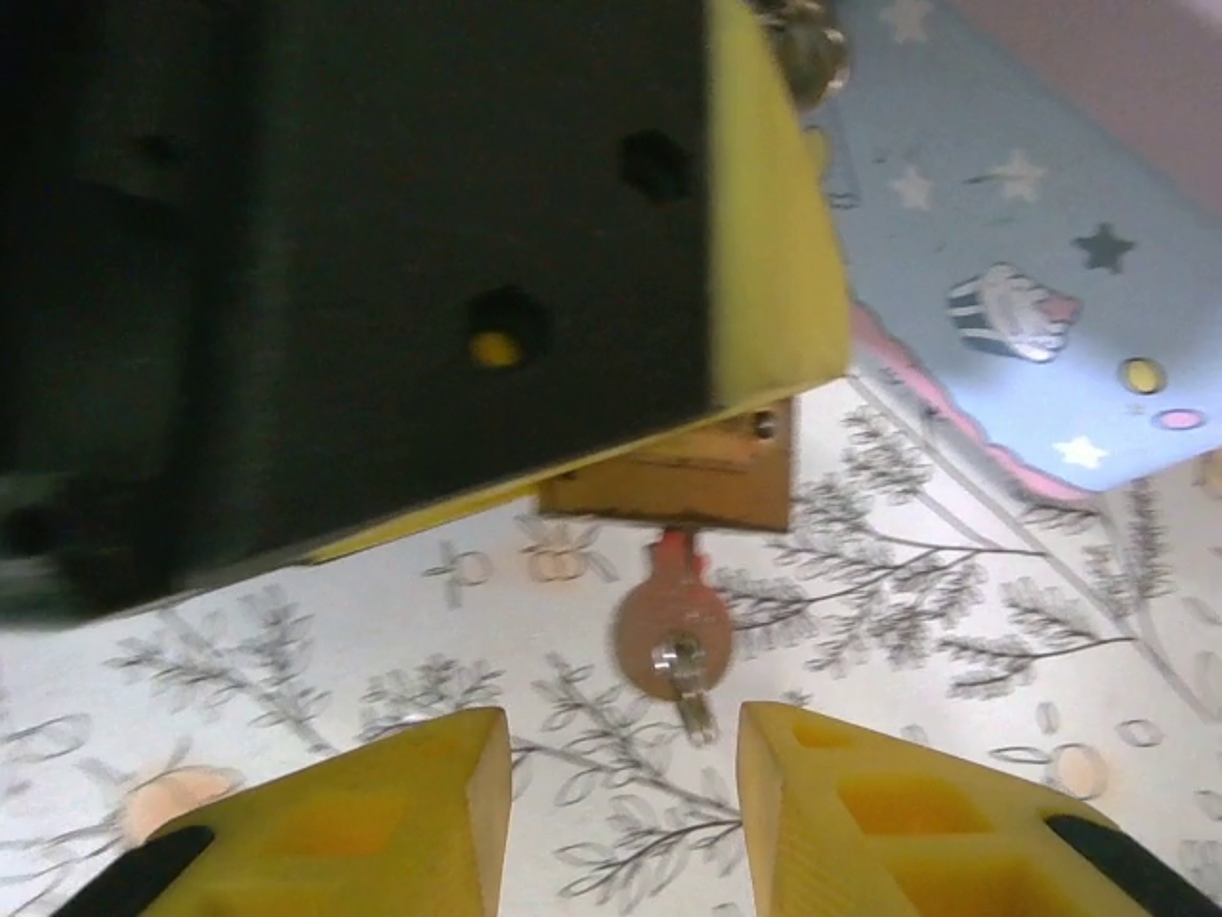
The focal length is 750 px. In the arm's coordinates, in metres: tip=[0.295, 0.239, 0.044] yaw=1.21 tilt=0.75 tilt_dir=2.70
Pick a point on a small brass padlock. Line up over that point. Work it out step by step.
Small brass padlock: at (669, 470)
Spot straight below the gripper: (611, 732)
Gap right in the picture ≈ 0.003 m
Gap up in the picture ≈ 0.028 m
Picture right, in the arm's axes = (cos(yaw), sin(yaw)) = (cos(1.21), sin(1.21)) = (0.353, 0.936)
Picture up, in the arm's axes = (-sin(yaw), cos(yaw)) = (-0.936, 0.353)
Move = gap right · picture right + gap up · picture up = 0.003 · (0.353, 0.936) + 0.028 · (-0.936, 0.353) = (-0.025, 0.013) m
Goal = tip + move = (0.295, 0.239) + (-0.025, 0.013) = (0.270, 0.252) m
Distance to move = √((-0.025)² + 0.013²) = 0.028 m
Lined up before moving (within 0.02 m)? 0.028 ≥ 0.02, so no
